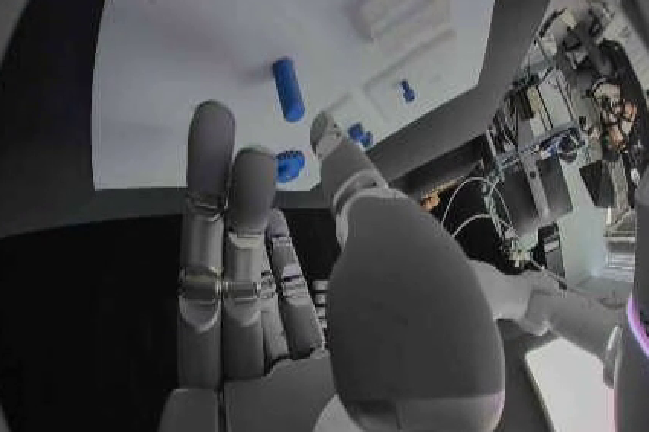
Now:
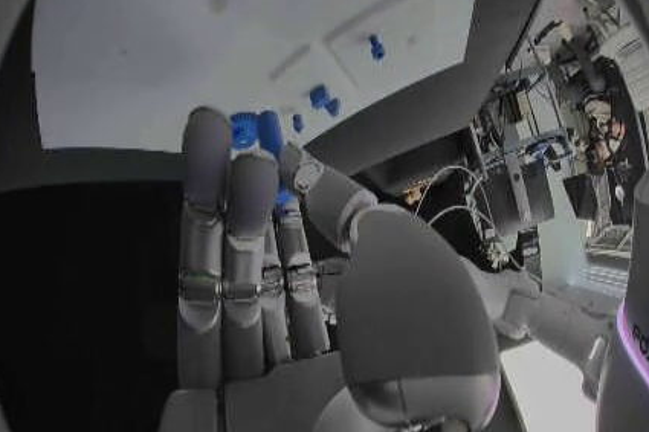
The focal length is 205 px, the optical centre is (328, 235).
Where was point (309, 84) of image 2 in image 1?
[348, 123]
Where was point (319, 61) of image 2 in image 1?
[358, 105]
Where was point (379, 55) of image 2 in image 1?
[408, 95]
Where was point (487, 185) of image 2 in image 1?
[504, 187]
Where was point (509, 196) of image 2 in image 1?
[526, 193]
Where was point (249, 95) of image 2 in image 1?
[296, 136]
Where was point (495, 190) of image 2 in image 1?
[512, 189]
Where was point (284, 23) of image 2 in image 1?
[333, 78]
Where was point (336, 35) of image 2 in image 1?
[374, 84]
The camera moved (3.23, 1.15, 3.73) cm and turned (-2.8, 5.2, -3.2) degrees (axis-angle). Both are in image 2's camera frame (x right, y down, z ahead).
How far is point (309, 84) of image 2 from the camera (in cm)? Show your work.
Same point in image 1: (348, 123)
Lens distortion: too large to triangulate
Depth ≈ 22.0 cm
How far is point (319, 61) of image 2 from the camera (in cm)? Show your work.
Same point in image 1: (358, 105)
Lens distortion: too large to triangulate
Depth ≈ 19.0 cm
